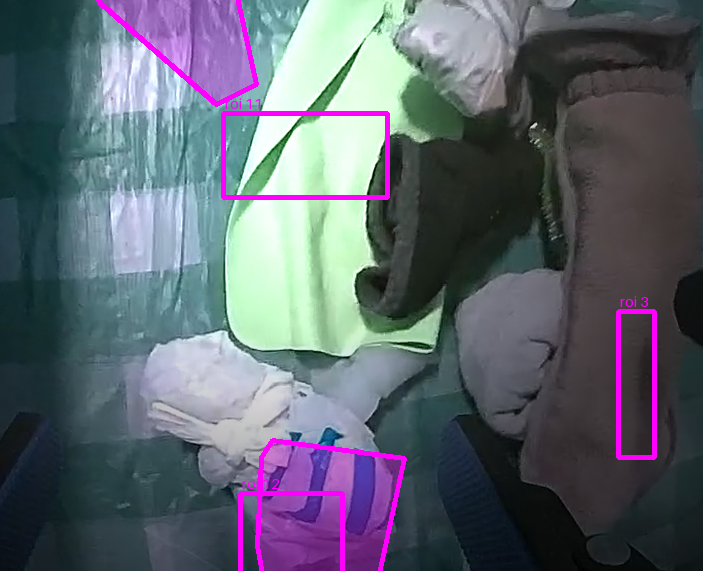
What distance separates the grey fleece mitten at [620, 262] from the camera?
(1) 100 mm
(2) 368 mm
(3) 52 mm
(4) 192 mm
4
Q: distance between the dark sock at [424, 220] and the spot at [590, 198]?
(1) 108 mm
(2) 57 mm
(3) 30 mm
2
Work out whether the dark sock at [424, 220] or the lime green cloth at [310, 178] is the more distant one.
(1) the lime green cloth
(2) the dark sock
1
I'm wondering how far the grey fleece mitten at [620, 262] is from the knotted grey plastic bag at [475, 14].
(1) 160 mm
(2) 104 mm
2
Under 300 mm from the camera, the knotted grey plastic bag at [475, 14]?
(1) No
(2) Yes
2
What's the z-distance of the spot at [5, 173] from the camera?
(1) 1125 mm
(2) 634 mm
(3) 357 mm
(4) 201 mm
4
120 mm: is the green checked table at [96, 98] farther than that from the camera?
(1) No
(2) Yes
2
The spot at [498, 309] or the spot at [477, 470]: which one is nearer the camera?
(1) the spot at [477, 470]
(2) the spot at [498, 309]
1
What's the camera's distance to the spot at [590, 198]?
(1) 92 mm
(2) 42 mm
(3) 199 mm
3
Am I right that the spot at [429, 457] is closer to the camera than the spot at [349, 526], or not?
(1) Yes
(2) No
2
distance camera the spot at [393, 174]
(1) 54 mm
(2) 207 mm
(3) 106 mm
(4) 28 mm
2
